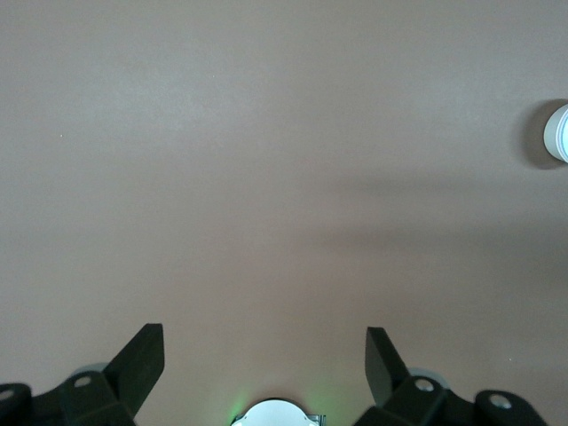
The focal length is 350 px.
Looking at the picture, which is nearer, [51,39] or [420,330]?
[51,39]

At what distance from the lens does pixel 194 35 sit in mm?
558

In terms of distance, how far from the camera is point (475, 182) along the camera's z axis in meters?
0.614

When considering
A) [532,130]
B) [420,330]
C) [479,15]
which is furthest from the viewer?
[420,330]

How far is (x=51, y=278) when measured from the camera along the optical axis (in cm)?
64.9

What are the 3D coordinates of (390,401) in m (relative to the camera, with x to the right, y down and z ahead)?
(0.030, 0.053, 0.098)

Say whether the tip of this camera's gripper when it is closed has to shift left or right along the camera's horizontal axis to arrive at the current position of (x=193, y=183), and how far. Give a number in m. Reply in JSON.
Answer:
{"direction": "left", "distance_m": 0.156}

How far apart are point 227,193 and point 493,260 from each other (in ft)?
1.685

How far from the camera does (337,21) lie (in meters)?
0.555

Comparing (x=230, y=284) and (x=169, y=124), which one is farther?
(x=230, y=284)

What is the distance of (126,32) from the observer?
1.824ft

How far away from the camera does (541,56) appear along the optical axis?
0.569 m

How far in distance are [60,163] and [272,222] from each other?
0.387 metres

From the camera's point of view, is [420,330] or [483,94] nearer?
[483,94]

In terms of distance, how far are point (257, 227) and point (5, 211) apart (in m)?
0.459

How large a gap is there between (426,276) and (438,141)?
0.824 feet

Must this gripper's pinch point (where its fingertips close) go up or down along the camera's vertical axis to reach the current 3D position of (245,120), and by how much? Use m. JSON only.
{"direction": "up", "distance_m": 0.227}

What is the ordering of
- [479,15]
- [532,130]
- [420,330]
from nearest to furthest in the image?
1. [479,15]
2. [532,130]
3. [420,330]

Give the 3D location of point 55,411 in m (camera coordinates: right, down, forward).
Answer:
(-0.067, 0.056, 0.099)

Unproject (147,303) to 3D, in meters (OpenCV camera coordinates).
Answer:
(-0.268, 0.167, 0.661)

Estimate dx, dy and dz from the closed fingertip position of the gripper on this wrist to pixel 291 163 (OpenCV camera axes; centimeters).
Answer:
(1.9, -15.5, 44.0)

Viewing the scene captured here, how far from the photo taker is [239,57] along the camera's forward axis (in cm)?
56.6

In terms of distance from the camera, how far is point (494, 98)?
1.911 feet

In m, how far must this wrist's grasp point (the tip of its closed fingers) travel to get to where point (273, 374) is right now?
0.593

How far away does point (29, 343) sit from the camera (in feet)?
2.227

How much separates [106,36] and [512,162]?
2.383ft

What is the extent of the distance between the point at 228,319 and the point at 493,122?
603mm
